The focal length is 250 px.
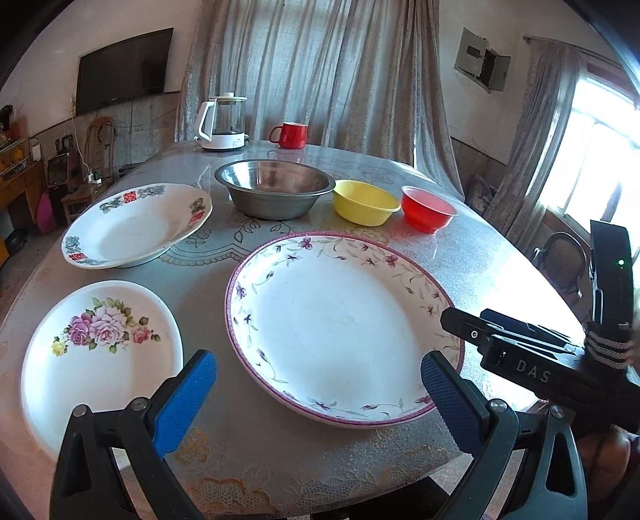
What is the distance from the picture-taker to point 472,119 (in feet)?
6.044

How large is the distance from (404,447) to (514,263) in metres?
0.500

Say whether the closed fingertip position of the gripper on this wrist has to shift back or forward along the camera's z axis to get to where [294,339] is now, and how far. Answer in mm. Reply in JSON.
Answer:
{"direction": "forward", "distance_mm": 52}

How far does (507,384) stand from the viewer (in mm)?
180

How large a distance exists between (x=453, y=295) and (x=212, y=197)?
37.9 cm

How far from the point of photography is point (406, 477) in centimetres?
11.4

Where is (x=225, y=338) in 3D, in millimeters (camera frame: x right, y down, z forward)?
(-71, 45, 175)

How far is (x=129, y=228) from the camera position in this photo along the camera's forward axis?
0.245 metres

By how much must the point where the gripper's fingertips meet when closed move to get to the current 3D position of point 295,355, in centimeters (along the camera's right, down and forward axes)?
(-1.6, 2.0, 4.2)

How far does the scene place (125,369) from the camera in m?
0.126

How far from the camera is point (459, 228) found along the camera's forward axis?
18.65 inches

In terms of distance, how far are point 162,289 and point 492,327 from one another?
266 mm

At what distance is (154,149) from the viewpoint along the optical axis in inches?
59.11

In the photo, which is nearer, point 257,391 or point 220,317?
point 257,391

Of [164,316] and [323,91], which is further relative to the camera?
[323,91]

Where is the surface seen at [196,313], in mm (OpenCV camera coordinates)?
(-101, 28, 186)

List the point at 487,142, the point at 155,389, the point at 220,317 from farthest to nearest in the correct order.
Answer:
1. the point at 487,142
2. the point at 220,317
3. the point at 155,389

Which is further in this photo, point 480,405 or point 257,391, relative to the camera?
point 257,391

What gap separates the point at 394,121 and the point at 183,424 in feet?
6.723

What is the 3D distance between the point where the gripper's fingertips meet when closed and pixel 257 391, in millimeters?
60

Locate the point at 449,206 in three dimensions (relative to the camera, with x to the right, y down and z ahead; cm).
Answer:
(25.2, -14.0, 40.9)

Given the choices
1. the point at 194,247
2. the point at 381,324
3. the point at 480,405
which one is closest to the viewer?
the point at 480,405

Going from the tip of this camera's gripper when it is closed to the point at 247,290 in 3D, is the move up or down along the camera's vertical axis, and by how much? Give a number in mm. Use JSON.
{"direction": "up", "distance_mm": 26}

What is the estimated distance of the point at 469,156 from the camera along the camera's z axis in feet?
6.968

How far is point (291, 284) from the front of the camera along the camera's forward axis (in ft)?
0.744

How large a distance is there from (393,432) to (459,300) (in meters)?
0.195

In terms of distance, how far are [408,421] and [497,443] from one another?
3.42 inches
